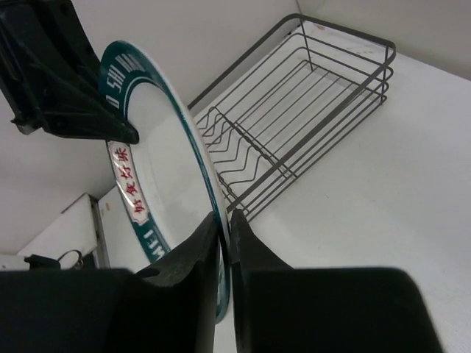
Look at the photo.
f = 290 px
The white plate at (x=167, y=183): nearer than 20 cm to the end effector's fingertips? yep
